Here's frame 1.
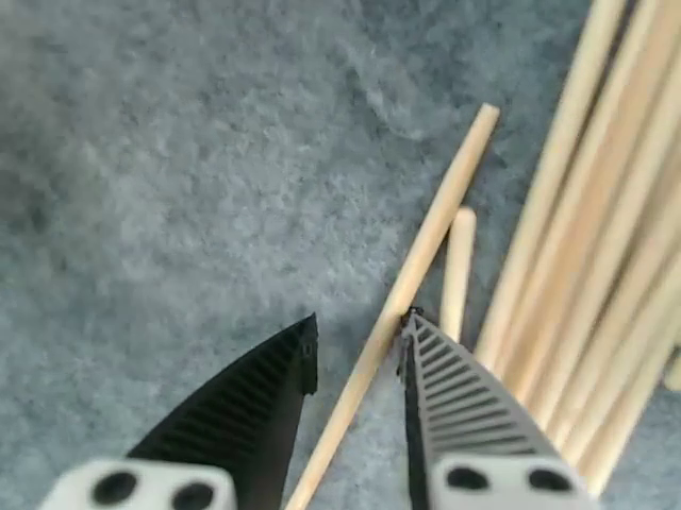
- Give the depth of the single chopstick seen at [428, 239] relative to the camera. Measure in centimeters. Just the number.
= 11.2
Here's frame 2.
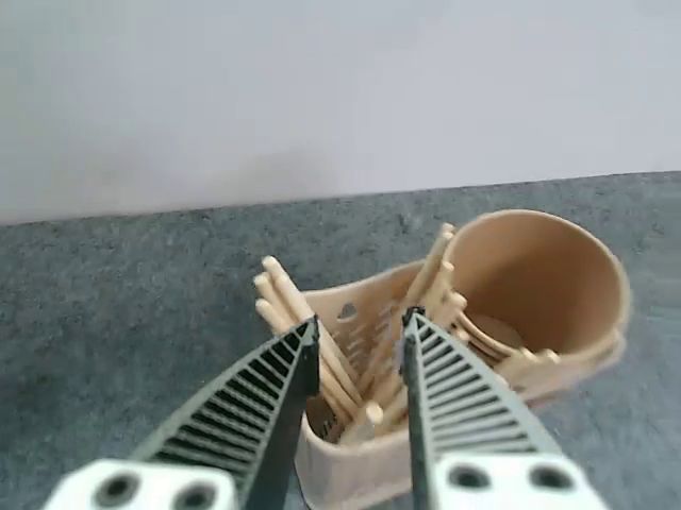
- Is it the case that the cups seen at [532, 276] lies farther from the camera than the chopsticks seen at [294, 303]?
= yes
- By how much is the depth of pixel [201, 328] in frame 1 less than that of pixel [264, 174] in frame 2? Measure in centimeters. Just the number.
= 31.8
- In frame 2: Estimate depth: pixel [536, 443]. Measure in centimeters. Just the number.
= 8.2
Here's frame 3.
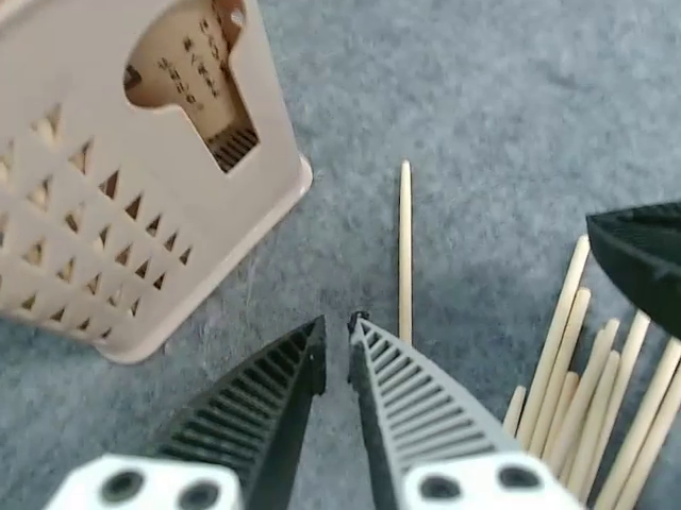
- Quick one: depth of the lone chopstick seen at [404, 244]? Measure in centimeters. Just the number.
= 23.7
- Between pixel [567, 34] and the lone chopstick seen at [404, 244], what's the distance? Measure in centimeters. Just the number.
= 17.2
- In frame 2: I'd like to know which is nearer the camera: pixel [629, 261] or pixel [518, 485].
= pixel [518, 485]
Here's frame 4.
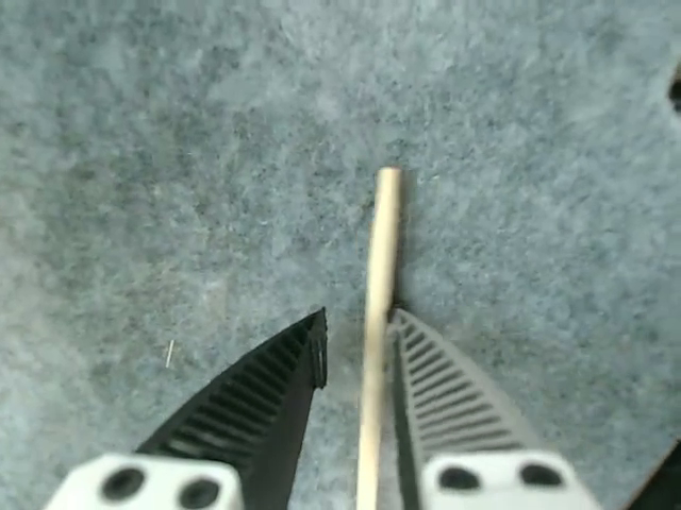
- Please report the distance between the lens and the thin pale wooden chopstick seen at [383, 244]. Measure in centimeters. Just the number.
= 11.5
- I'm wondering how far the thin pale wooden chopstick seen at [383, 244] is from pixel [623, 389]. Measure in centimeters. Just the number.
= 7.3
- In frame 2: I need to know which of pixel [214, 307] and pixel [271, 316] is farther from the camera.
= pixel [214, 307]
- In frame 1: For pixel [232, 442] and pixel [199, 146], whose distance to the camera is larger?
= pixel [199, 146]
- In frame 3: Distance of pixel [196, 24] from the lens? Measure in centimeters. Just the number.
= 15.1
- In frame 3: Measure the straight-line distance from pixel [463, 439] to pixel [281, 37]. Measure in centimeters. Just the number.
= 29.8
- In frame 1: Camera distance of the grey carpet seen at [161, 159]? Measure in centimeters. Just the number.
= 11.1
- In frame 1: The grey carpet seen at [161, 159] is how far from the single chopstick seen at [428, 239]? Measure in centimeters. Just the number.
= 6.4
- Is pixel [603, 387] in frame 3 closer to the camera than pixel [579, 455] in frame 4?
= no
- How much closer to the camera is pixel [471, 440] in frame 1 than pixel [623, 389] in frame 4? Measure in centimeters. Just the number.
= 4.0
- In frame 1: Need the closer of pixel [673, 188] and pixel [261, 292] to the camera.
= pixel [673, 188]
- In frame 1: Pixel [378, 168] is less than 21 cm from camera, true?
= yes
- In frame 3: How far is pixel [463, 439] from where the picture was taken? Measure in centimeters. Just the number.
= 8.1
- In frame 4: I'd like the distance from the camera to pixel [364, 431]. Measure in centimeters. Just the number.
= 13.4
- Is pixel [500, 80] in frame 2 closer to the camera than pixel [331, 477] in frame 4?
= no
